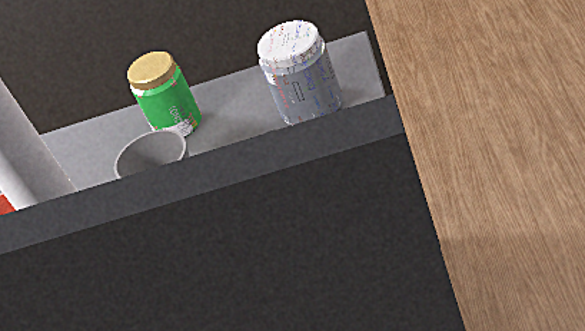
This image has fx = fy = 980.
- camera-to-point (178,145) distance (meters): 1.091
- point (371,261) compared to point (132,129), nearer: point (371,261)
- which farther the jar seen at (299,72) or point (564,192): point (564,192)
